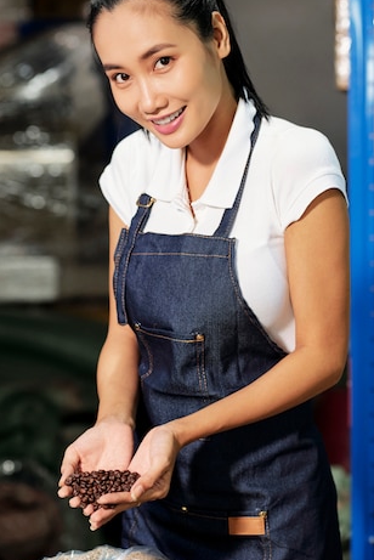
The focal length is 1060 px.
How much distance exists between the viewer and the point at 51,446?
14.8 ft

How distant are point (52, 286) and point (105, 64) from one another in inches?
163

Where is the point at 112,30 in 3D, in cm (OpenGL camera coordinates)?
(-11, 36, -152)

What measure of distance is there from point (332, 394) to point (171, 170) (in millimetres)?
2663

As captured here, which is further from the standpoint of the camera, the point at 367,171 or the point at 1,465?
the point at 1,465

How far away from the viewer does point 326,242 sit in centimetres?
153

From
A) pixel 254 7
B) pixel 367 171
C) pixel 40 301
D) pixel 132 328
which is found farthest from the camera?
pixel 40 301

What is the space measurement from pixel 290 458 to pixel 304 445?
0.03m

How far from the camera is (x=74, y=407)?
469cm

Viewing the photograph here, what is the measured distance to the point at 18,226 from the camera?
18.7ft

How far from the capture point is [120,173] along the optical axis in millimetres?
1787

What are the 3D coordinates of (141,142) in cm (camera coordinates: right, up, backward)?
(-8, 23, -179)

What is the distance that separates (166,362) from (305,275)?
292 mm

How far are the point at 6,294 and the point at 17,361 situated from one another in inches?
24.1

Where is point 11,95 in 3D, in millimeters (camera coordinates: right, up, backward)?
(-919, 967, -5539)

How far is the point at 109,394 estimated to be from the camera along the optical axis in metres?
1.75

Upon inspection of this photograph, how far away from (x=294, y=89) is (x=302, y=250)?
10.8 feet

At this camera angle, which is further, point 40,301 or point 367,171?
point 40,301

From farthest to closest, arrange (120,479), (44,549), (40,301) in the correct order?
(40,301) > (44,549) > (120,479)

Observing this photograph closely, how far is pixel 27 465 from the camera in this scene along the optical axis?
167 inches

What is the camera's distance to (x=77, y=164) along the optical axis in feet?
18.5

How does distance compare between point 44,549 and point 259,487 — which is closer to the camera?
point 259,487

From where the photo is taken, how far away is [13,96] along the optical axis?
18.2 feet
